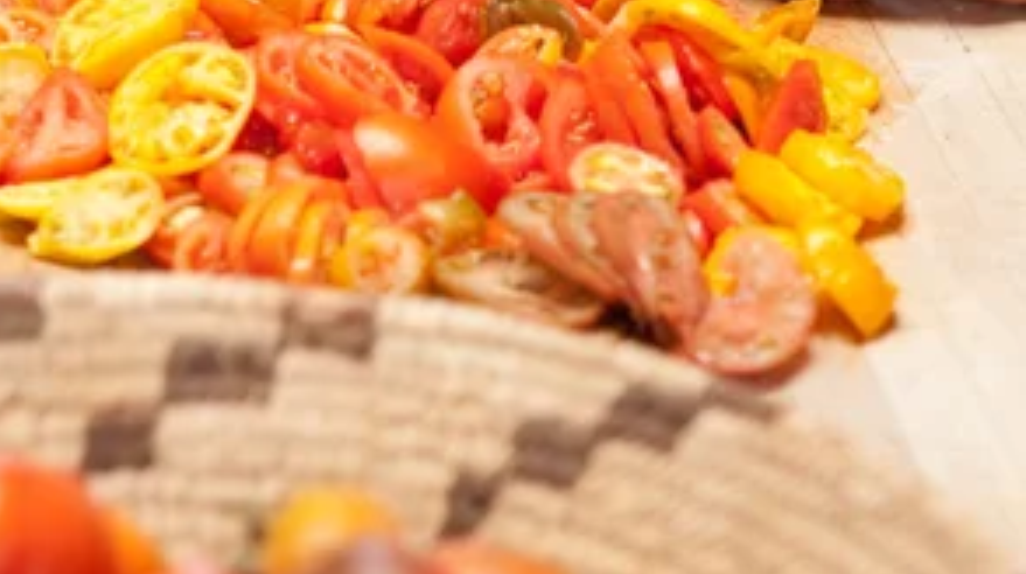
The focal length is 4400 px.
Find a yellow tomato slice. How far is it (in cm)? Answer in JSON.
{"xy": [183, 110], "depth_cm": 149.0}
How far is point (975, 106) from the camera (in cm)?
156.1
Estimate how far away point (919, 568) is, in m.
1.036
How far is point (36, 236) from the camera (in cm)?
142.5
